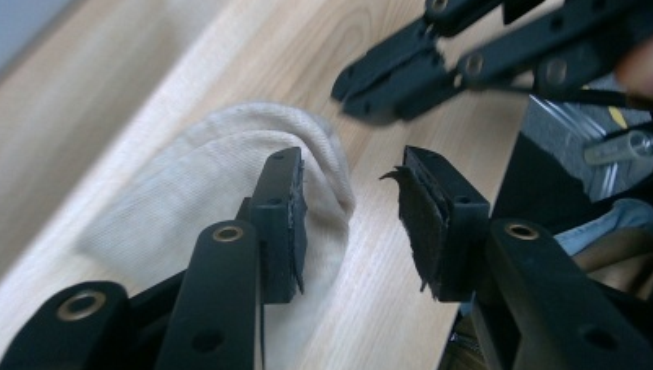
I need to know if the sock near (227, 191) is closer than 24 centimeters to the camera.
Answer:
yes
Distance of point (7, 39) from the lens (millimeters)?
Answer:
The estimated depth of point (7, 39) from the camera is 130 millimeters.
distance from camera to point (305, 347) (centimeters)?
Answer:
Point (305, 347) is at a depth of 15.1 centimeters.
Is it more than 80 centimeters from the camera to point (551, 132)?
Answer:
yes
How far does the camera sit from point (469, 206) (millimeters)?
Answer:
From the lens, point (469, 206) is about 76 millimeters away.
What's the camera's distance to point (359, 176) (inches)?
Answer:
Relative to the camera, point (359, 176) sits at a depth of 6.9 inches.
